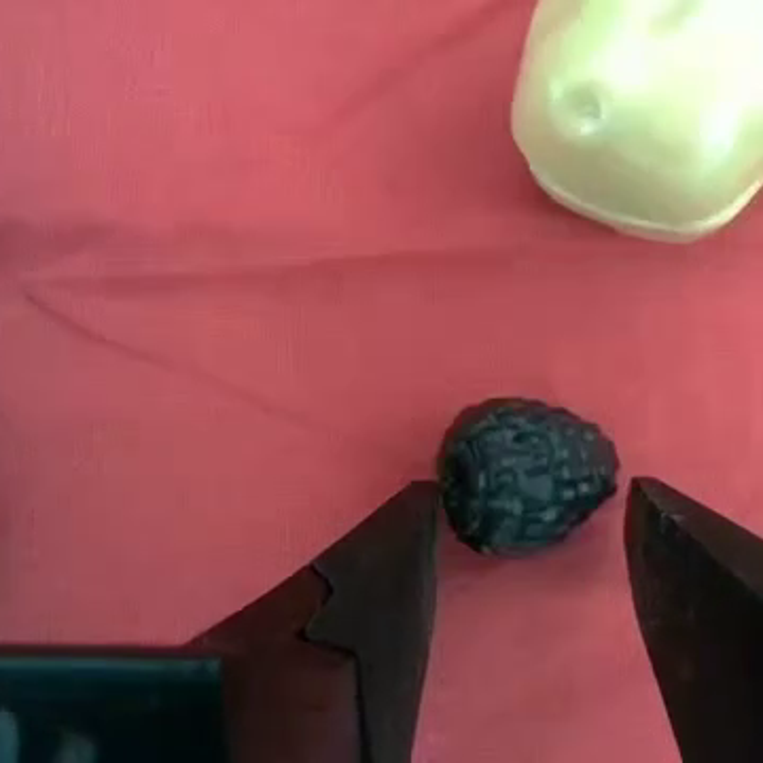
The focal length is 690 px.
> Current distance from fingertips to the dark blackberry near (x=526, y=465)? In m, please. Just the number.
0.011
